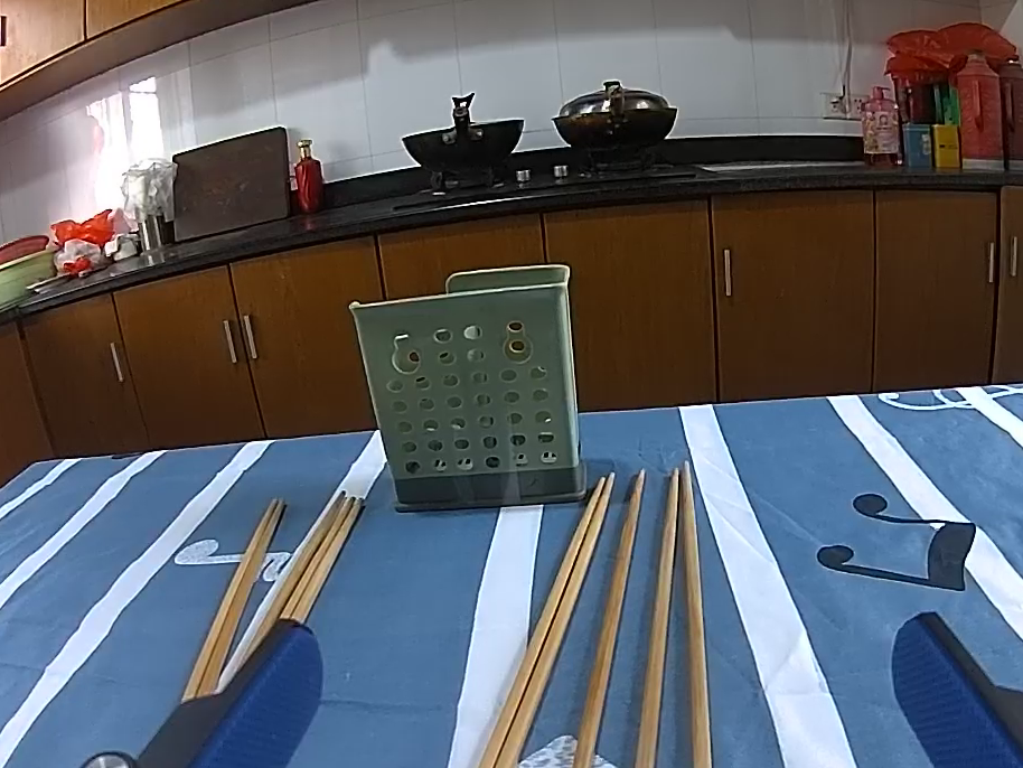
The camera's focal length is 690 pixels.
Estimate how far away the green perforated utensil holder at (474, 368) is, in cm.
44.5
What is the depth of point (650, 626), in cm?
32.8
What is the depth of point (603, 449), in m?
0.52
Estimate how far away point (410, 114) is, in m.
1.87
